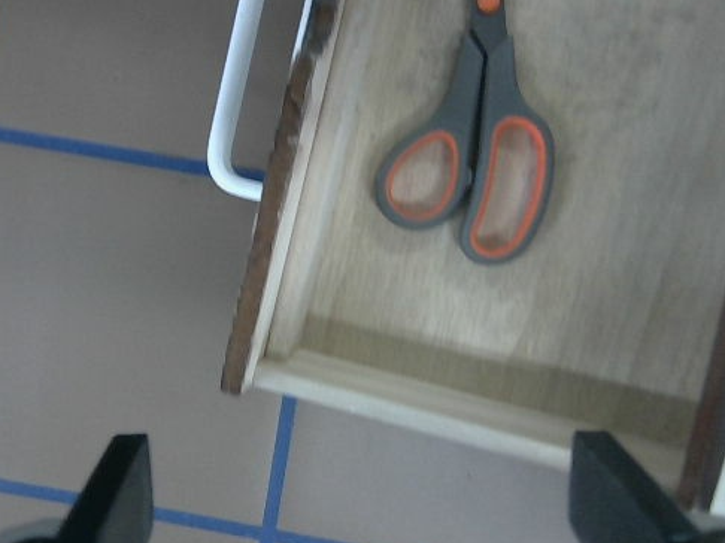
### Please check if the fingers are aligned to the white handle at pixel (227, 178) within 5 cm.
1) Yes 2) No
2) No

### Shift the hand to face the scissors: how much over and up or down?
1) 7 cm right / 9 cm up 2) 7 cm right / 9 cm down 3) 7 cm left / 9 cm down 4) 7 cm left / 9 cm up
1) 7 cm right / 9 cm up

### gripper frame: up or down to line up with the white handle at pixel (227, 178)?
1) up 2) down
1) up

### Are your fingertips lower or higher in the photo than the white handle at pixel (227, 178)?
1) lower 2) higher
1) lower

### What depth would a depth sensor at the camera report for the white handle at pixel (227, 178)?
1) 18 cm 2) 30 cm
2) 30 cm

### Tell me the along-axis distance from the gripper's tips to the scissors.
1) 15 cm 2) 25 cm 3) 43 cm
1) 15 cm

